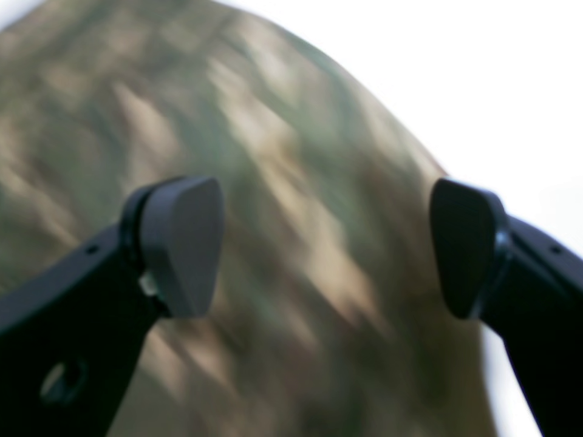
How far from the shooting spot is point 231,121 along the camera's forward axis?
0.120 m

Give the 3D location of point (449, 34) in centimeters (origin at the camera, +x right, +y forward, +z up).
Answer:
(7.4, 14.9, 8.6)

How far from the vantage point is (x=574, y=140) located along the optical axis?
0.123 meters

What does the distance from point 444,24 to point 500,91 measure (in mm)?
44

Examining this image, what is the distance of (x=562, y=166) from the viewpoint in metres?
0.122

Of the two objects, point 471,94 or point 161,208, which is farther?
point 471,94

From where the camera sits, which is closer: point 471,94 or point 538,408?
point 538,408

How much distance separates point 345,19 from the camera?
165mm

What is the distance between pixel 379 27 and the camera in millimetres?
159

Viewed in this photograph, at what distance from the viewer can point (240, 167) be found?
0.115 m

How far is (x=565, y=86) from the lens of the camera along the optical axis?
0.427 ft

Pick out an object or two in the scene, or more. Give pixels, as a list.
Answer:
- t-shirt (273, 182)

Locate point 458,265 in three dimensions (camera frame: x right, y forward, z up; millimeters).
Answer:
(41, 79, -12)

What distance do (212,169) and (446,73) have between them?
0.368ft

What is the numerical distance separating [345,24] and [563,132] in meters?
0.111

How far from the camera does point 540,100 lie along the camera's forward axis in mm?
131

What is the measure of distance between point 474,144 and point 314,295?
0.308 ft

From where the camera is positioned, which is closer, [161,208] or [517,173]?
[161,208]
